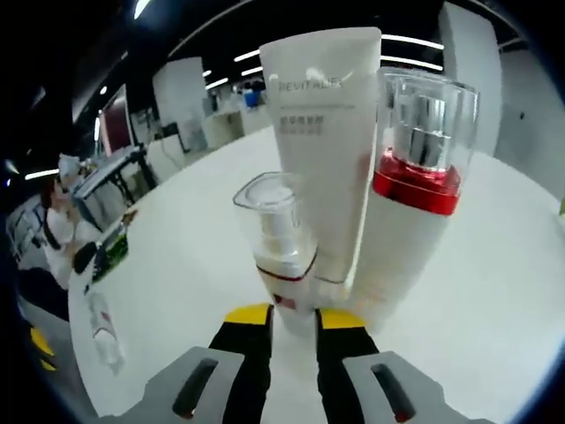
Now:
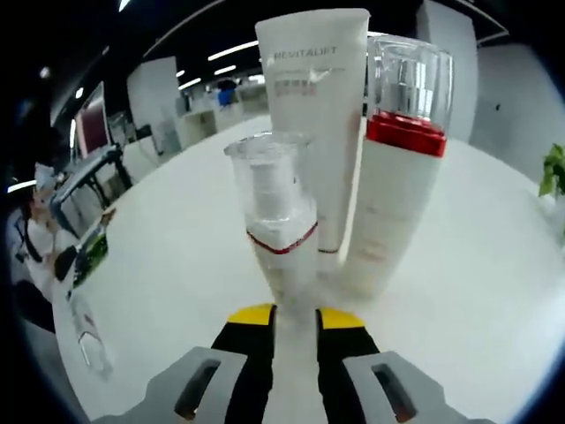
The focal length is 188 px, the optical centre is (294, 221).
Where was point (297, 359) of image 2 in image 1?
[293, 377]
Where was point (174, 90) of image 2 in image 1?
[200, 89]
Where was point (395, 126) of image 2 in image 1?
[404, 182]
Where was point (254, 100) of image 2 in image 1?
hidden
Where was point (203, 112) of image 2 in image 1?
[230, 113]
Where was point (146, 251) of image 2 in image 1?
[164, 257]
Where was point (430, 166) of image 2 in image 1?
[438, 223]
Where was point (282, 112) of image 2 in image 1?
[288, 151]
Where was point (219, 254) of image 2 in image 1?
[233, 269]
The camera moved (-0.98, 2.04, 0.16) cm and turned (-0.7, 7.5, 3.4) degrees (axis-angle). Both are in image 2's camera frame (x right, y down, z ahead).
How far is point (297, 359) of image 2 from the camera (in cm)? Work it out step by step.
Match in image 1: (293, 377)
Lens distortion: too large to triangulate
Depth: about 10.5 cm
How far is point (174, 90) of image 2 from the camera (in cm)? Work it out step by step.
Match in image 1: (200, 89)
Lens distortion: too large to triangulate
Depth: about 261.1 cm
